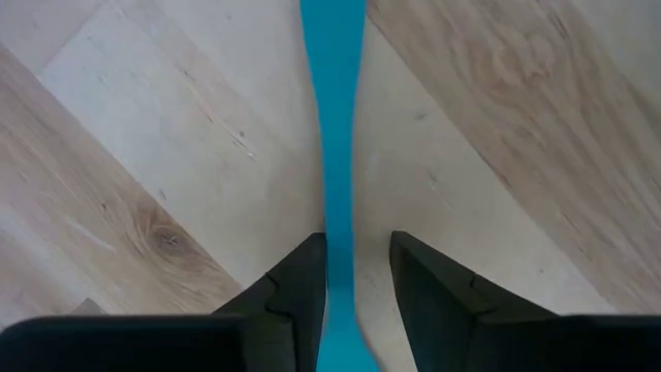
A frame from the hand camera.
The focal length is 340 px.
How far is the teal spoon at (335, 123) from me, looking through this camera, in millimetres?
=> 102 millimetres.
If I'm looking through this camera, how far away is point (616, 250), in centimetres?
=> 10.9 centimetres.
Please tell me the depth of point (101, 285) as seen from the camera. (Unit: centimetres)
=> 11.5 centimetres.
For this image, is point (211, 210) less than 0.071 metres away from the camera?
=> No.
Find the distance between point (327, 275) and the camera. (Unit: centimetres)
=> 11.0 centimetres.
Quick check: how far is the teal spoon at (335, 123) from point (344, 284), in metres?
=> 0.052 metres.
